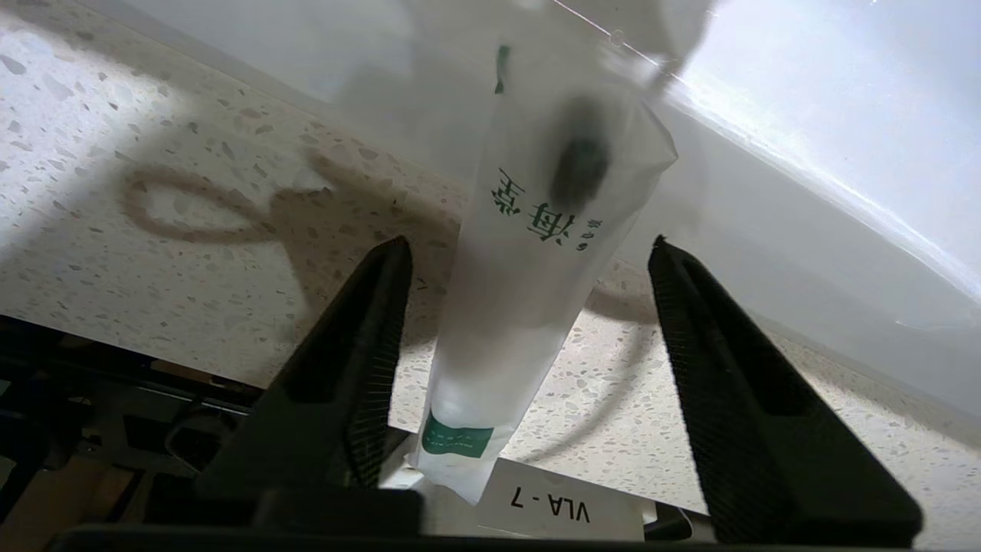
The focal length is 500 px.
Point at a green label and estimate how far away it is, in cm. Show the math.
Position in the image: (461, 441)
Edges: (423, 430), (485, 448)
Span in pixels = √((485 - 423)² + (448 - 430)²) = 65 px
Physical span ≈ 2.5 cm
Distance from the camera = focal length × physical span / span in pixels = 500 × 2.5 / 65 = 19.2 cm
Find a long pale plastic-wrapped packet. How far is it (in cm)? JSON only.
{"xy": [577, 156], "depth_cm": 9.3}
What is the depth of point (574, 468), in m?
0.245
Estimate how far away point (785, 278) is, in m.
0.212
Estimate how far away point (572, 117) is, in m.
0.091
